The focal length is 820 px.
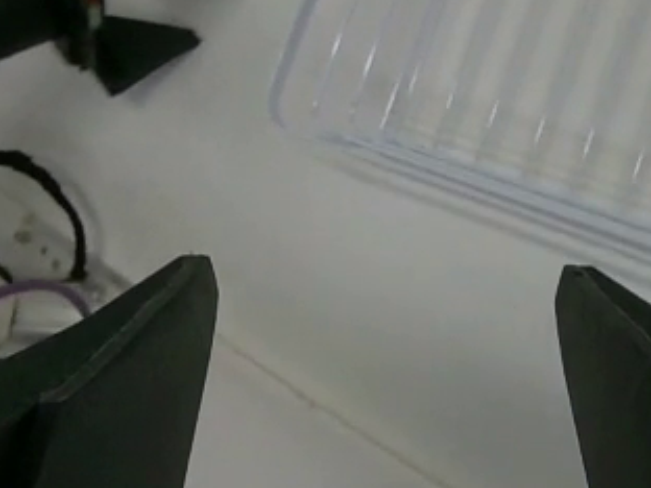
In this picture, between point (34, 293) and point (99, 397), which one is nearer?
point (99, 397)

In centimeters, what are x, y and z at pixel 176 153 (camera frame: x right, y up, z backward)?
(-11.3, 7.0, -63.7)

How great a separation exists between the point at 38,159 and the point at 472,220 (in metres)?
0.417

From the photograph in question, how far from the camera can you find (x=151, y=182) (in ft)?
2.126

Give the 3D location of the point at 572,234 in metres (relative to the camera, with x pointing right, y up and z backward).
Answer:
(0.139, 0.005, -0.455)

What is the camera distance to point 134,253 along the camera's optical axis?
648mm

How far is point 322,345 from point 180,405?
0.413m

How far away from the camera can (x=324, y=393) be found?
1.758 feet

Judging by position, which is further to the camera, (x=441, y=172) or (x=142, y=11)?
(x=142, y=11)

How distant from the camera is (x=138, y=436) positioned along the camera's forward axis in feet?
0.363

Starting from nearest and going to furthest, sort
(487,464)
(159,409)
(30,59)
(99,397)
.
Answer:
(99,397)
(159,409)
(487,464)
(30,59)

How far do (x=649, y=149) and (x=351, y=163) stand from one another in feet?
0.639

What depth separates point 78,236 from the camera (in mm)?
654

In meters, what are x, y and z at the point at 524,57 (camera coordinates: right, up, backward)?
(0.121, 0.114, -0.485)

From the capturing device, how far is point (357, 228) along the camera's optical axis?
53.7 cm

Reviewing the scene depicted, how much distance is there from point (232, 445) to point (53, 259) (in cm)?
23.0

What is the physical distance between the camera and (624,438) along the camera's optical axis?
0.105 meters

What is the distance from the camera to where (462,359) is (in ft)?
1.592

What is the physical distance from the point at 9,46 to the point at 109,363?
20.24 inches

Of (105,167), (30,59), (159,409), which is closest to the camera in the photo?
(159,409)

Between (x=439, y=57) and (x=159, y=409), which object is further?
(x=439, y=57)

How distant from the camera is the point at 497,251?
0.480 metres

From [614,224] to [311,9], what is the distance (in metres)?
0.268
